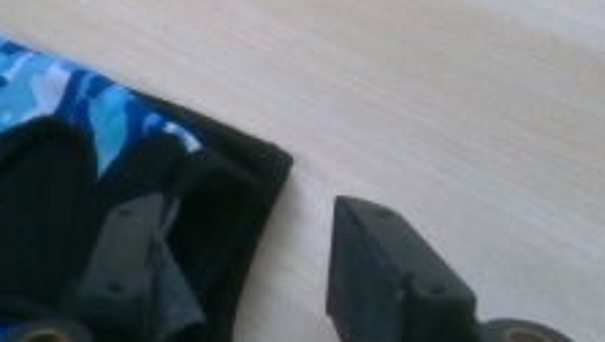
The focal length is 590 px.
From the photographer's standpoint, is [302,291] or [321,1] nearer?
[302,291]

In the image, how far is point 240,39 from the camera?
0.585 ft

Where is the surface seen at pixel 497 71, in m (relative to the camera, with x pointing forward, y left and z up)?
(0.165, -0.049, 0.025)

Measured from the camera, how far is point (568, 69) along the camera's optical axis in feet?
0.539

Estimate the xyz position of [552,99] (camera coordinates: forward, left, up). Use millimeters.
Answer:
(160, -60, 17)

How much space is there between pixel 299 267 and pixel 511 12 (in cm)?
9.2

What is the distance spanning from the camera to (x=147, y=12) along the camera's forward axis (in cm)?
18.7

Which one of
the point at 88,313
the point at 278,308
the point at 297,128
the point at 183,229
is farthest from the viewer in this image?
the point at 297,128

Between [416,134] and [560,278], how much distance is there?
4.7cm

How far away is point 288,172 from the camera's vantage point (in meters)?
0.153

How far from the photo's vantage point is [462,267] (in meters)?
0.142

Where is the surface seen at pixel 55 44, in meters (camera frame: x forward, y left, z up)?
(0.185, 0.081, 0.042)

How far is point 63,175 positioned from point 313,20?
0.090m

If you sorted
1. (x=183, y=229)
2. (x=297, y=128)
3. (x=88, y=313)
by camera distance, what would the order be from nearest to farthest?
(x=88, y=313), (x=183, y=229), (x=297, y=128)

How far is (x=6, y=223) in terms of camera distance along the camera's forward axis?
11.9 cm

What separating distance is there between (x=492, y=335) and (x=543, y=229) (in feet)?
0.260

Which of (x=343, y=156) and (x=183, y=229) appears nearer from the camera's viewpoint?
(x=183, y=229)

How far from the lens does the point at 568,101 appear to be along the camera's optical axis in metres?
0.160

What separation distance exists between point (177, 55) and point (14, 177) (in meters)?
0.068

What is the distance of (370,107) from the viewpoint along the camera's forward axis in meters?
0.164

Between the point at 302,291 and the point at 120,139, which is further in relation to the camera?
the point at 302,291

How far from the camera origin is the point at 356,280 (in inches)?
3.61
